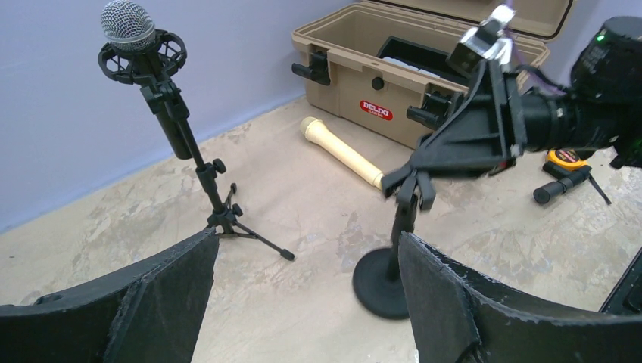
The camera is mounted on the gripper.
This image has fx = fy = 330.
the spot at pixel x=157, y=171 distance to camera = 65.4 cm
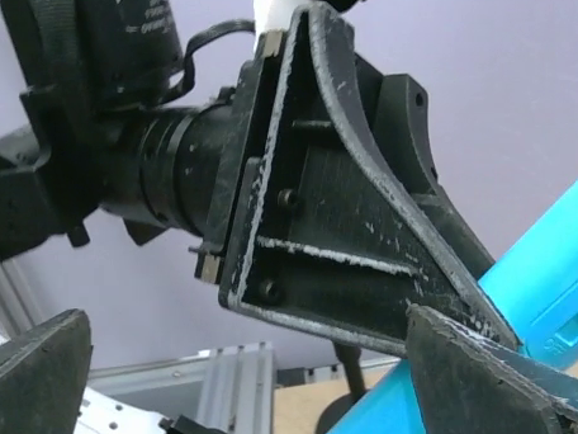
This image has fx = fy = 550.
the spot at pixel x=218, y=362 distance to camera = 71.1 cm
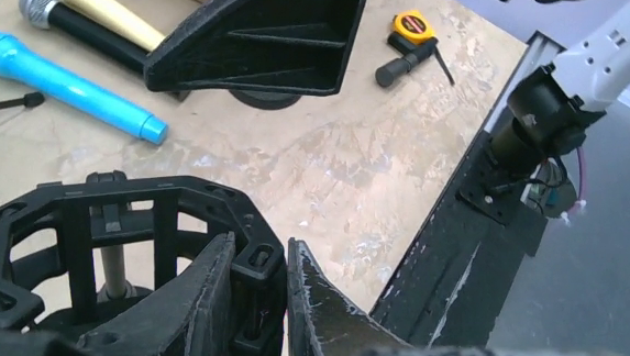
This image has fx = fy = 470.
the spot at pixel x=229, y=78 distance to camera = 19.1 cm
